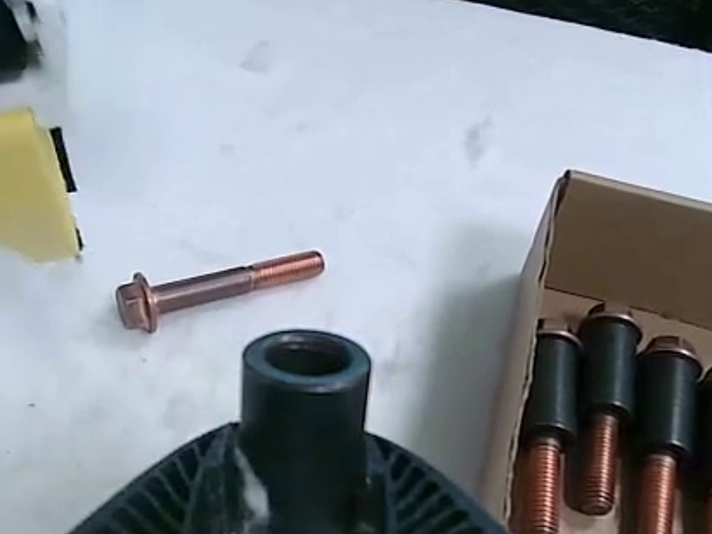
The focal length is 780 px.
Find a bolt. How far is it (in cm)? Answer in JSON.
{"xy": [610, 332], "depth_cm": 25.1}
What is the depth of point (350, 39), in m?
0.388
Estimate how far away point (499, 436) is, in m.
0.216
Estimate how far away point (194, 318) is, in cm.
26.7
